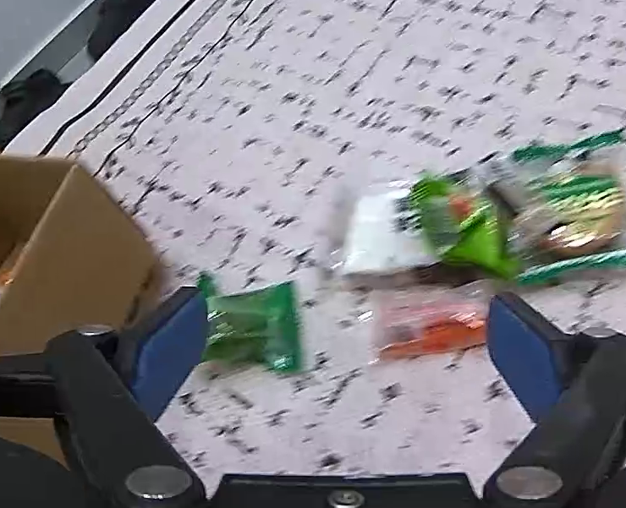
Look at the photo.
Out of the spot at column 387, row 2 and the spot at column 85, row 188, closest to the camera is the spot at column 85, row 188.
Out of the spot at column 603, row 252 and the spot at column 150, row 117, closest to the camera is the spot at column 603, row 252.
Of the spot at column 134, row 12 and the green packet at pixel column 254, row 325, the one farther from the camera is the spot at column 134, row 12.
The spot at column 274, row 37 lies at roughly 44.0 centimetres from the camera.
